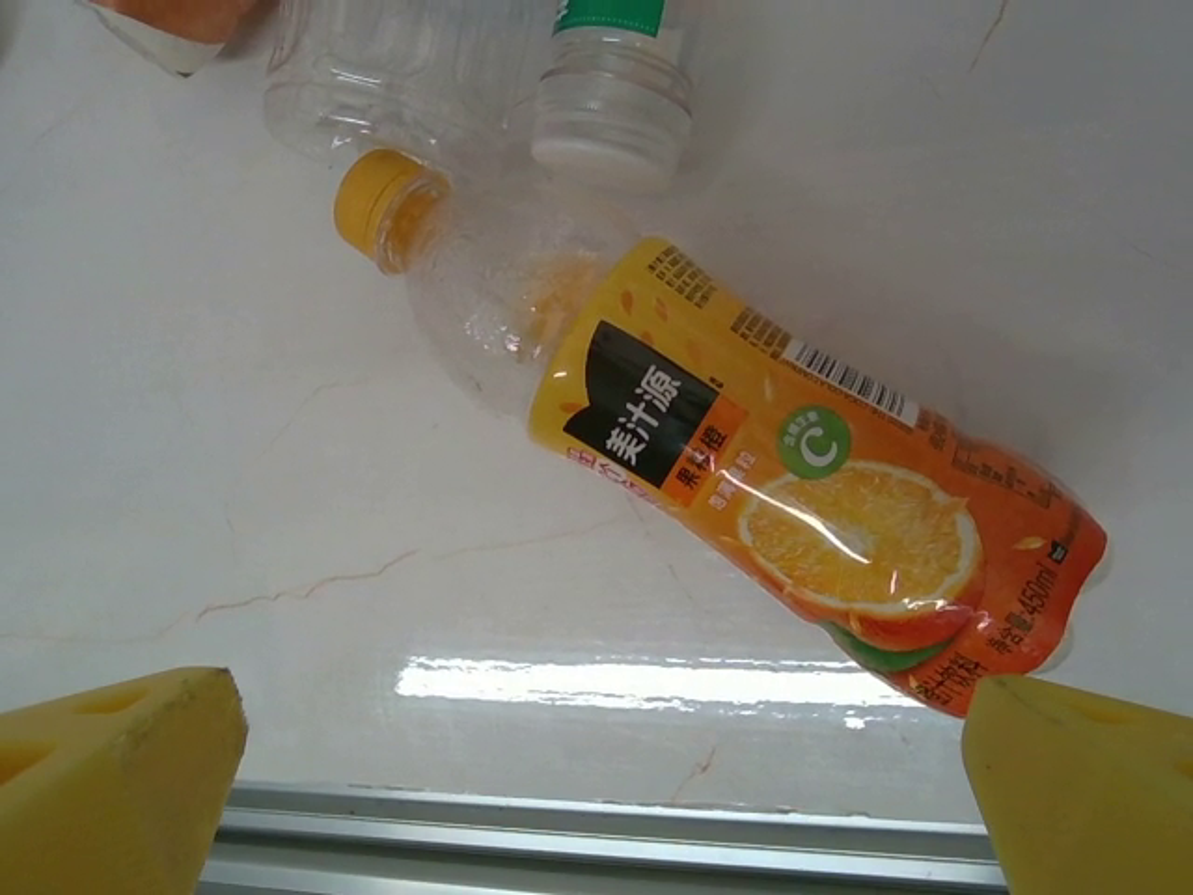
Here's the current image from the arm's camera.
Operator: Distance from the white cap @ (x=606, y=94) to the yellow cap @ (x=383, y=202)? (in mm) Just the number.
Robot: 65
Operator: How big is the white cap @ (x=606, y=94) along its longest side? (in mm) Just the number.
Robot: 38
